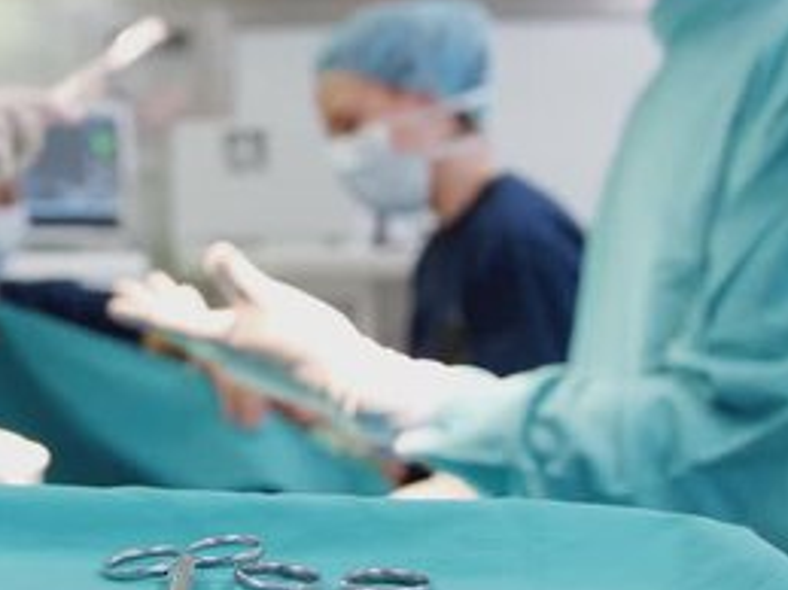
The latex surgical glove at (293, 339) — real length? approx. 23 cm
